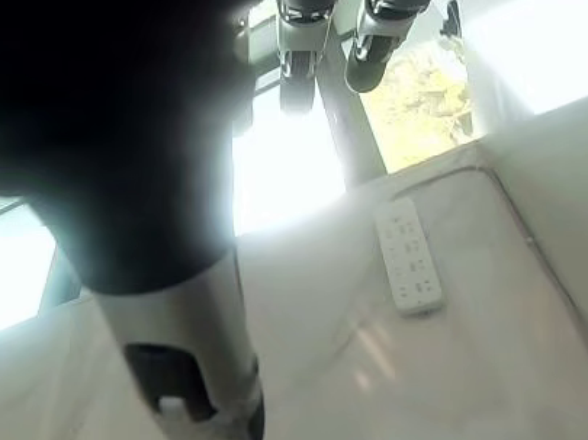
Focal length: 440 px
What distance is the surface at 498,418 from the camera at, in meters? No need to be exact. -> 0.57 meters from the camera.
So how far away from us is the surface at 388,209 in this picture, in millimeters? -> About 850 millimeters from the camera.
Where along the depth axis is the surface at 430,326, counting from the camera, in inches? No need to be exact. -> Somewhere near 27 inches.
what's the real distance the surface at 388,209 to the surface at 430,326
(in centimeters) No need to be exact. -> ~25 centimeters
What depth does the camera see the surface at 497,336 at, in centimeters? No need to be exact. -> I'd estimate 63 centimeters.
